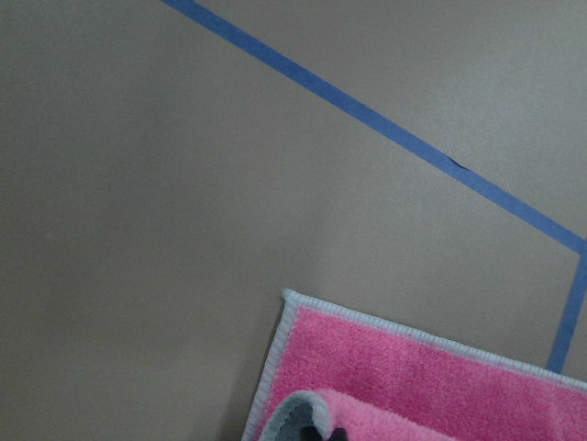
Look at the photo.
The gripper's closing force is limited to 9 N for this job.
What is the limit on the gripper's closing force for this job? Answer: The closing force is limited to 9 N.
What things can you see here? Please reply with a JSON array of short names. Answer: ["pink cloth with pale edging", "blue tape lines", "grey surface"]
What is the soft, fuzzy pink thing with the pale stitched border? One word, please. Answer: Towel
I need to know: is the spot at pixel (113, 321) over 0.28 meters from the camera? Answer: No
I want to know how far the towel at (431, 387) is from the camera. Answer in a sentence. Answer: From the look of it, the towel at (431, 387) is 0.217 meters from the camera.
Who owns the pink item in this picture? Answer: Can't tell from the photo.
